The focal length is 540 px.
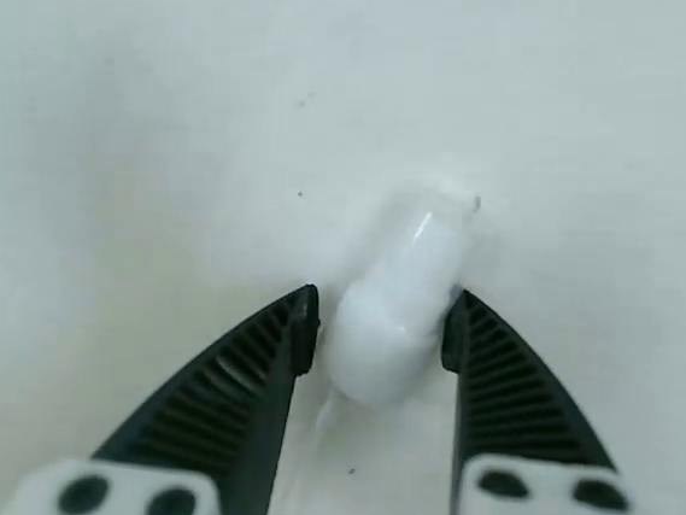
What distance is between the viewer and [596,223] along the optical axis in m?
0.140

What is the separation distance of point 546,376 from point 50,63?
0.131 meters

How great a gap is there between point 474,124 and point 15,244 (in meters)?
0.125

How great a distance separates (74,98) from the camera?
0.136 metres

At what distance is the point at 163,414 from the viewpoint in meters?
0.094

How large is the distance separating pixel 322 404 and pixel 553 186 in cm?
8.8

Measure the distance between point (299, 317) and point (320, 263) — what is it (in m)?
0.025

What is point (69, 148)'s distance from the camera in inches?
5.52

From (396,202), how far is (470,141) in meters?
0.024

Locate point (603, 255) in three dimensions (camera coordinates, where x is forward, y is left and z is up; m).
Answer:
(0.142, -0.069, 0.001)

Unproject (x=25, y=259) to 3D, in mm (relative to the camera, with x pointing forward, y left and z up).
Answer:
(150, 86, -1)

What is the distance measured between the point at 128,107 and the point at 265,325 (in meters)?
0.065

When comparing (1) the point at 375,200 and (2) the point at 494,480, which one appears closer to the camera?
(2) the point at 494,480

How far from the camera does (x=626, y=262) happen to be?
14.2 cm

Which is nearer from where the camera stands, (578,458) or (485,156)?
(578,458)

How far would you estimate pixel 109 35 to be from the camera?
12.8 cm

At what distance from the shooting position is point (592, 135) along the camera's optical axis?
0.133 m

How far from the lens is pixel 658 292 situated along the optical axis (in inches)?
5.66

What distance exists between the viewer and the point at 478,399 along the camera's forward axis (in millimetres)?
98

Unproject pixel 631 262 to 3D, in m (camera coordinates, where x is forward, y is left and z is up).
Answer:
(0.142, -0.076, -0.001)
